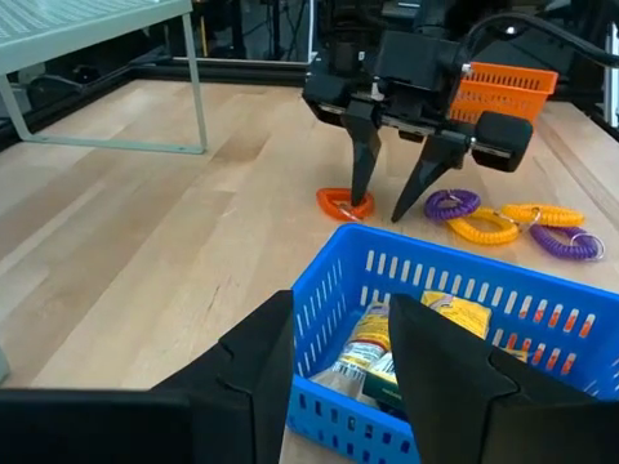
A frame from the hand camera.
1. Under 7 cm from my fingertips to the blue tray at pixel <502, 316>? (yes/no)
No
